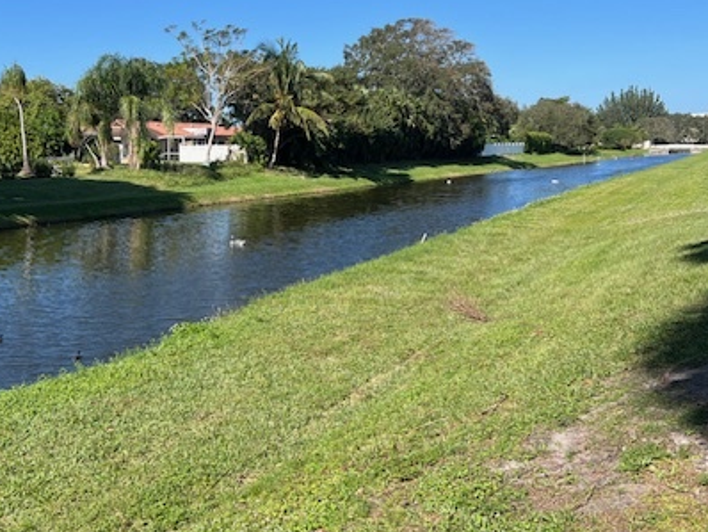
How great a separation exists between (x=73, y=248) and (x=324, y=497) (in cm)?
2090

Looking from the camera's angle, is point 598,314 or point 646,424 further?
point 598,314

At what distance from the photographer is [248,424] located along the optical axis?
777cm

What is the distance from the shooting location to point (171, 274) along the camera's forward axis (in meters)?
20.2

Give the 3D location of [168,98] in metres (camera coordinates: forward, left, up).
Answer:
(62.68, 15.52, 13.96)

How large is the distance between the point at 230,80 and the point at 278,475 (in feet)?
179

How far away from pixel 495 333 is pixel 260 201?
35186 mm

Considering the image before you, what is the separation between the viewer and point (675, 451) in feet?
18.0

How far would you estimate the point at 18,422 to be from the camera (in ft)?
26.3

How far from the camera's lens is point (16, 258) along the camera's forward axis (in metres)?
22.1

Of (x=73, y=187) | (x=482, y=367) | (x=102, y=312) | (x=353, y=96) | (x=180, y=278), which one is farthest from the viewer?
(x=353, y=96)

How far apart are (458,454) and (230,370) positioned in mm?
4166

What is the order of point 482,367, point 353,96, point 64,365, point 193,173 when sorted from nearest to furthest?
point 482,367, point 64,365, point 193,173, point 353,96

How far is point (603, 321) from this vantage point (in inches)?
385

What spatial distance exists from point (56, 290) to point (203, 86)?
4707cm

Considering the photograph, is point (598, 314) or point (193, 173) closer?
point (598, 314)

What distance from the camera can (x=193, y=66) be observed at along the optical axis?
2360 inches

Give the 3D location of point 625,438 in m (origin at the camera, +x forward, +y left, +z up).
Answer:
(5.88, -1.96, -1.25)

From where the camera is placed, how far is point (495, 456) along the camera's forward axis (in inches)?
236

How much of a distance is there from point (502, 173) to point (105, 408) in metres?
75.7

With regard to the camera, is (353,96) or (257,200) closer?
(257,200)

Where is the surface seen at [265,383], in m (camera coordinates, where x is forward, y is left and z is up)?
(9.12, 1.05, -1.38)

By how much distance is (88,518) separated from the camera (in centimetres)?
587
